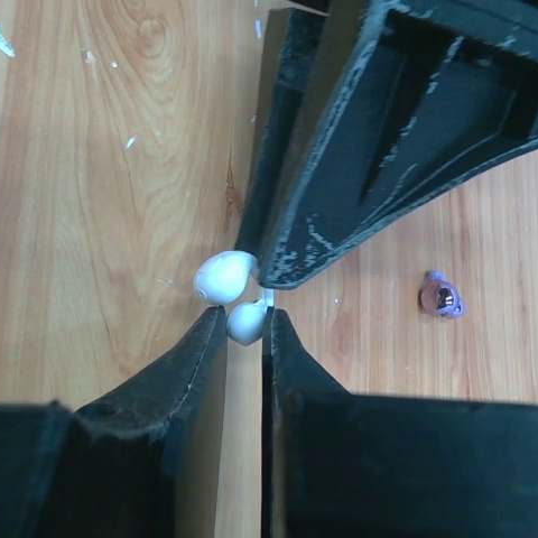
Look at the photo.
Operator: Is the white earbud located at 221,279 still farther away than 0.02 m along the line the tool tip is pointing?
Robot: no
